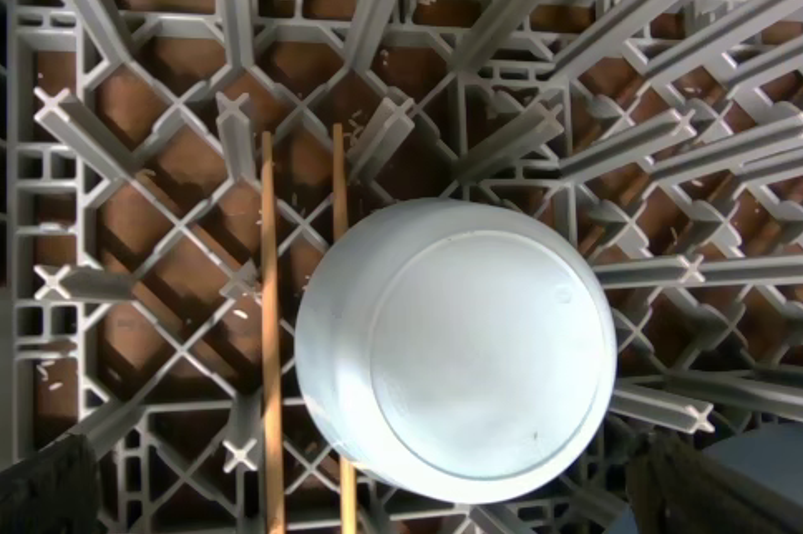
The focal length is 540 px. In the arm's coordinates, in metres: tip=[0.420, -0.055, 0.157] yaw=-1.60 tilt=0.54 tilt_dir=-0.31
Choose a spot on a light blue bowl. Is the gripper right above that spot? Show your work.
Light blue bowl: at (457, 347)
Spot straight below the gripper: (304, 401)
Error right in the picture ~ 0.045 m
Error up in the picture ~ 0.021 m
Picture right, in the arm's axes = (cos(yaw), sin(yaw)) = (cos(-1.60), sin(-1.60)) = (-0.029, -1.000)
Picture up, in the arm's axes = (-sin(yaw), cos(yaw)) = (1.000, -0.029)
Move = error right * picture right + error up * picture up = 0.045 * (-0.029, -1.000) + 0.021 * (1.000, -0.029) = (0.020, -0.046) m
Target = tip + move = (0.420, -0.055) + (0.020, -0.046) = (0.440, -0.101) m
Distance to move = sqrt(0.020**2 + (-0.046)**2) = 0.050 m
Lined up (within 0.02 m)? 0.050 >= 0.02, so no
